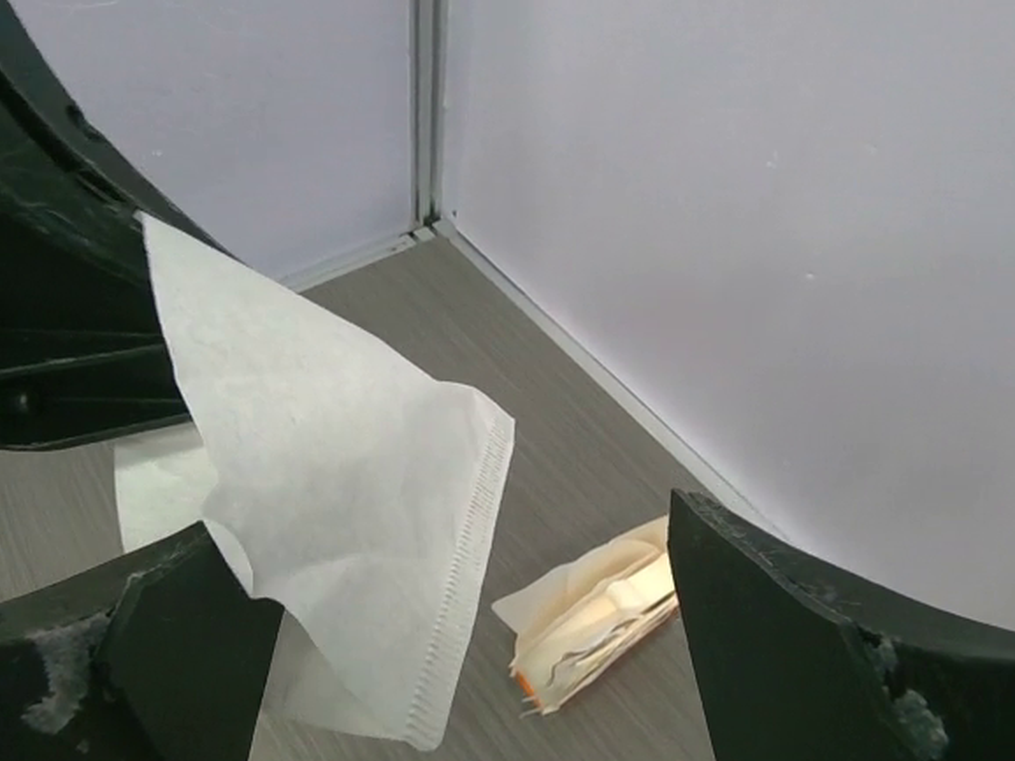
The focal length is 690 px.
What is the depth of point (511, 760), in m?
0.511
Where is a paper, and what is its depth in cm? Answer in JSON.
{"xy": [341, 473], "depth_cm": 13.8}
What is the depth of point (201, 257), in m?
0.154
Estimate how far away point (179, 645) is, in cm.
9.4
